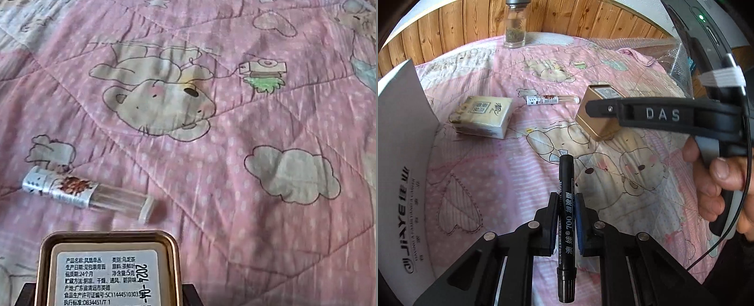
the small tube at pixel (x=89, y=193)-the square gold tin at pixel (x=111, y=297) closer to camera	The square gold tin.
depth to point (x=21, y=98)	25.0 cm.
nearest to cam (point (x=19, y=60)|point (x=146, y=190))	Point (x=146, y=190).
